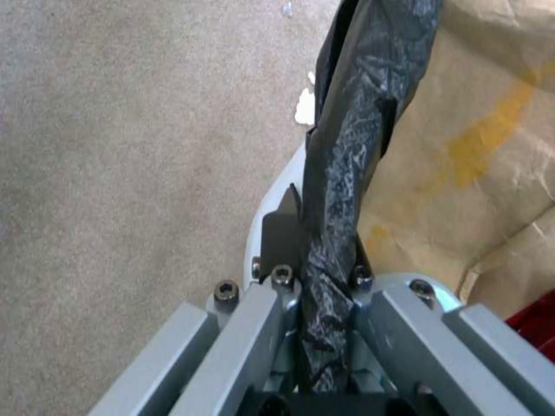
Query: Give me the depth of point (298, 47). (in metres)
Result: About 0.560 metres
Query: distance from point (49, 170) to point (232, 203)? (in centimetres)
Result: About 24.5 centimetres
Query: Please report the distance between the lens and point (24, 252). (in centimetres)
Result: About 33.6 centimetres
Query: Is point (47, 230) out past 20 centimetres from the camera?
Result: Yes
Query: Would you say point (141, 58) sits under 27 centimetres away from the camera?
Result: No
